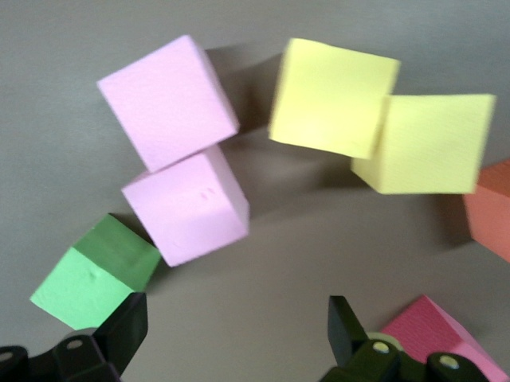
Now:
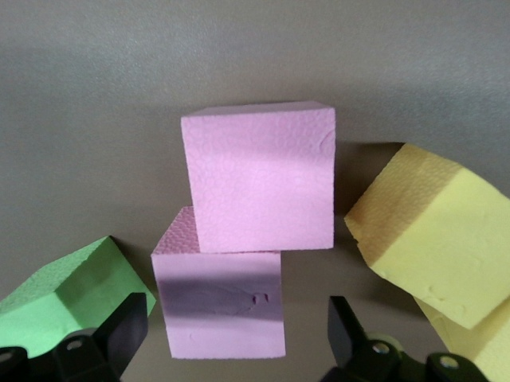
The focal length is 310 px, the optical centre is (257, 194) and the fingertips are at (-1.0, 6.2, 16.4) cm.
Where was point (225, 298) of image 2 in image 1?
[183, 203]
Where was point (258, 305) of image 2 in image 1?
[209, 200]
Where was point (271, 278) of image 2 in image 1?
[207, 174]
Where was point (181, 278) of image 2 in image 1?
[148, 199]
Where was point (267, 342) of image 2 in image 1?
[228, 227]
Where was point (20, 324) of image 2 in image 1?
[59, 280]
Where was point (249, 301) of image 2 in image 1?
[201, 198]
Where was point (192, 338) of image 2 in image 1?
[176, 244]
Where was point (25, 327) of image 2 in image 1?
[63, 281]
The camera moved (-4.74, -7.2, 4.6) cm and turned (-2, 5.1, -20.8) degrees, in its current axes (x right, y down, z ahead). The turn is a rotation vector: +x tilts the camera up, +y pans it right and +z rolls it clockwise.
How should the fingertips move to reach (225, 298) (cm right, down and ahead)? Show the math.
Same point in image 1: (183, 203)
Lens distortion: small
Corrected for the turn = (183, 203) rotated by (2, -5.1, 20.8) degrees = (157, 160)
Shift in y = 160 - 298 = -138 px
Pixels from centre = 160 - 194 = -34 px
Depth = (focal length * move down - pixels from centre * move ahead) / shift = (310 * (-7.2) - (-34) * 4.6) / (-138) = (-2232 - (-156.4)) / (-138) = -2075.6 / (-138) = 15.0 cm
Right of the camera = (x - centre x) * depth / focal length = (225 - 257) * 15.0 / 310 = -1.5 cm
Down from the camera = (y - centre y) * depth / focal length = (298 - 194) * 15.0 / 310 = 5.0 cm
From the fingertips = (right, down, depth) - fingertips = (-1.5, 5.0, 15.0) - (-1.0, 6.2, 16.4) = (-0.5, -1.2, -1.4) cm
Is that point where the fingertips would close? maybe
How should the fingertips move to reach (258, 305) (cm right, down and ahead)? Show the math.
Same point in image 1: (209, 200)
Lens distortion: small
Corrected for the turn = (209, 200) rotated by (2, -5.1, 20.8) degrees = (184, 167)
Shift in y = 167 - 305 = -138 px
Pixels from centre = 167 - 194 = -27 px
Depth = (focal length * move down - pixels from centre * move ahead) / shift = (310 * (-7.2) - (-27) * 4.6) / (-138) = (-2232 - (-124.2)) / (-138) = -2107.8 / (-138) = 15.3 cm
Right of the camera = (x - centre x) * depth / focal length = (258 - 257) * 15.3 / 310 = 0.0 cm
Down from the camera = (y - centre y) * depth / focal length = (305 - 194) * 15.3 / 310 = 5.5 cm
From the fingertips = (right, down, depth) - fingertips = (0.0, 5.5, 15.3) - (-1.0, 6.2, 16.4) = (1.0, -0.7, -1.1) cm
Is that point where the fingertips would close? yes
